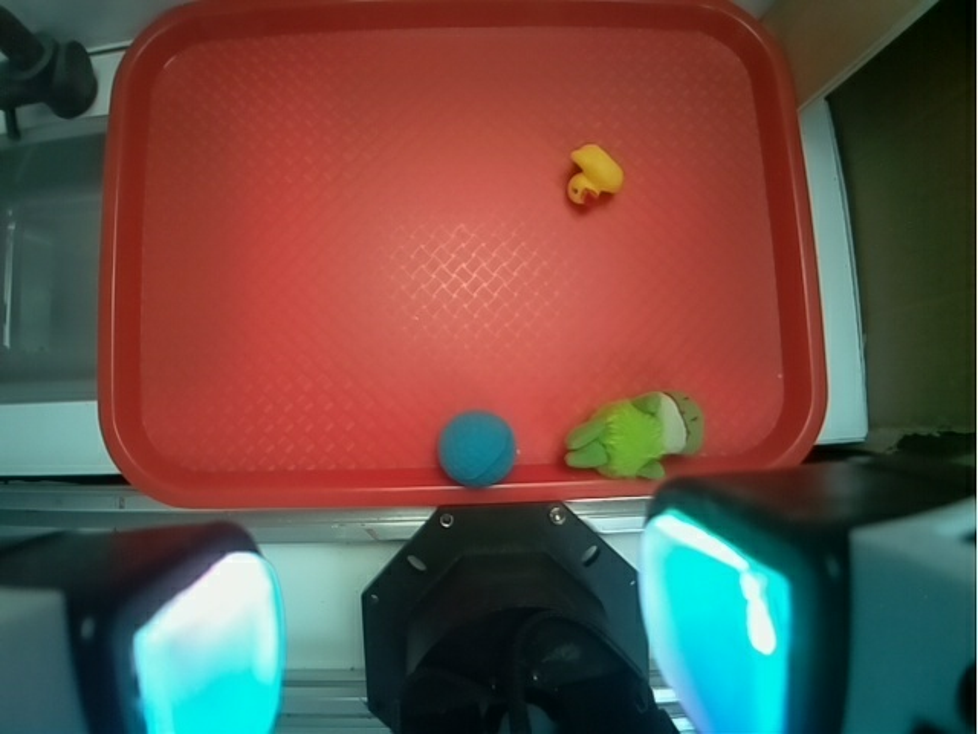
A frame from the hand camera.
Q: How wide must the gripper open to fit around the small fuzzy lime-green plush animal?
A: Approximately 4.0 cm.
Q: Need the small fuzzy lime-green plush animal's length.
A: Maybe 7.1 cm.
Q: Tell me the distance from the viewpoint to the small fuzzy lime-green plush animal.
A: Around 25.8 cm.
